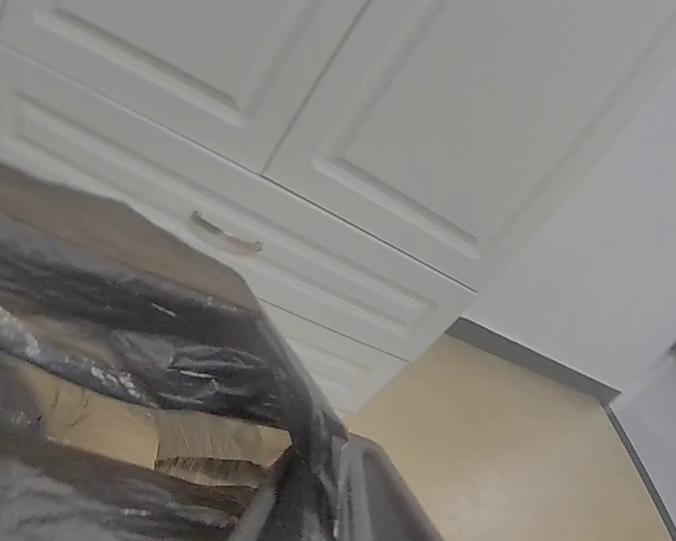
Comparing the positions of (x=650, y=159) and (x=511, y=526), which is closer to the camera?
(x=511, y=526)

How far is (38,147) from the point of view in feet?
1.593

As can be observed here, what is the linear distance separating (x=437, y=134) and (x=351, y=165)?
0.389ft

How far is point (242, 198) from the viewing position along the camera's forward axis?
553mm

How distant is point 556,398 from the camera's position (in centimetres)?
163.4

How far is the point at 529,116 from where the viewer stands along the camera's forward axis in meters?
0.509

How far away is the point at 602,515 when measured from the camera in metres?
1.198

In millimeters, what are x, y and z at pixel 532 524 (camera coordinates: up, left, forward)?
(-686, -517, 1006)

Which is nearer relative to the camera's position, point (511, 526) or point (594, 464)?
point (511, 526)

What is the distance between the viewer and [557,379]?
5.670 feet

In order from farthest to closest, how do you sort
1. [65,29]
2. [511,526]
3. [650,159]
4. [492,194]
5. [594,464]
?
[594,464] > [650,159] > [511,526] > [492,194] > [65,29]

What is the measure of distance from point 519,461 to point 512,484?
115 mm

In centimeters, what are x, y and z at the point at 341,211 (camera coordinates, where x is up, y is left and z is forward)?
(8.0, -0.5, 57.6)

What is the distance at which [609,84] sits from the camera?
18.99 inches

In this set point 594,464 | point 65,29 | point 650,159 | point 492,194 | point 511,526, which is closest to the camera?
point 65,29

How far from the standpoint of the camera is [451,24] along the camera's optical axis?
0.436m

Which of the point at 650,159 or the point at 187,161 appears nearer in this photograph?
the point at 187,161

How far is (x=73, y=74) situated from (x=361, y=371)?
25.82 inches

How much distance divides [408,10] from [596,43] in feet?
0.844

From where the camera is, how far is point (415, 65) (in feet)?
1.527

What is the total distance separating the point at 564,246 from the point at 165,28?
1.315 meters

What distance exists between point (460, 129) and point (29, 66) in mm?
564

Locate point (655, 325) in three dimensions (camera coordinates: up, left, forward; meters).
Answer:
(-0.264, -1.369, 1.597)
